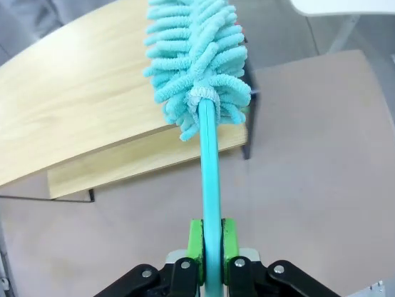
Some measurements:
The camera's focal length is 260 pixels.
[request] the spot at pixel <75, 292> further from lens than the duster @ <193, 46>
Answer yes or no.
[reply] Yes.
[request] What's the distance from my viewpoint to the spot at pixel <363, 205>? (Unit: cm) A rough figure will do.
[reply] Approximately 51 centimeters.
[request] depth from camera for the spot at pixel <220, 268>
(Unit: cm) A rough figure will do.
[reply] Approximately 12 centimeters.
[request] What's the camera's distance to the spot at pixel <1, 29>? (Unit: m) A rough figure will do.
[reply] Approximately 1.52 meters.
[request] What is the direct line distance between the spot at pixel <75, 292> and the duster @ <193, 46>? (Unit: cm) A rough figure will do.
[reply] Approximately 70 centimeters.
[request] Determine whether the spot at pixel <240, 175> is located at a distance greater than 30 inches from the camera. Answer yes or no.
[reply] No.
